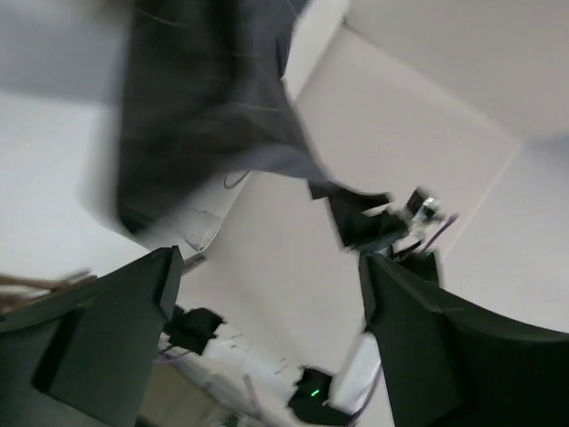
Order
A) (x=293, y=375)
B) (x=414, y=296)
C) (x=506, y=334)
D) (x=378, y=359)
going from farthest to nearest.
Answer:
(x=293, y=375) > (x=378, y=359) > (x=414, y=296) > (x=506, y=334)

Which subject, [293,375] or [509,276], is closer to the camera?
[293,375]

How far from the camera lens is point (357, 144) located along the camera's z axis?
959 mm

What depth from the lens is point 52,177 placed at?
10.91 inches

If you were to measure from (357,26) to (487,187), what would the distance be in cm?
53.3

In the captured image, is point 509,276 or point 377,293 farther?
point 509,276

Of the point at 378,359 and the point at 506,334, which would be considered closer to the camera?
the point at 506,334

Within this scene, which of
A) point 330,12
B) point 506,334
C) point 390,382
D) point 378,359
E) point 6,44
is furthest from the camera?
point 330,12

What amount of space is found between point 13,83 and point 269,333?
0.926 metres

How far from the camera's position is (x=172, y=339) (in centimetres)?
70.7

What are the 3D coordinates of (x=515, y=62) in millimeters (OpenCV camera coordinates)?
(420, -274, 651)

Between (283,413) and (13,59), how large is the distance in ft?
3.123

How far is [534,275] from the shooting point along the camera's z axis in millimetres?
865

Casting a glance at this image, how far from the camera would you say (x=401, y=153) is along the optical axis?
3.108ft

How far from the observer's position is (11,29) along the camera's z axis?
0.611ft

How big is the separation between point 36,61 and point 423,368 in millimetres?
252

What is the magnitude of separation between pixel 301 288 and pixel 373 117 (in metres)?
0.502

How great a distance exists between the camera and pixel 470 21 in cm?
63.3

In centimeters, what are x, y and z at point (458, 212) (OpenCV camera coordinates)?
(45.5, -0.2, 93.7)

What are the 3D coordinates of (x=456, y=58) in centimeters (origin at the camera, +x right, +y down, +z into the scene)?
(36.4, -32.9, 75.8)

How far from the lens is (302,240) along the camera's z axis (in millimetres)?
993

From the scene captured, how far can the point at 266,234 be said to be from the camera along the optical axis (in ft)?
3.287

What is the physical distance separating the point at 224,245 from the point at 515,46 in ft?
2.590
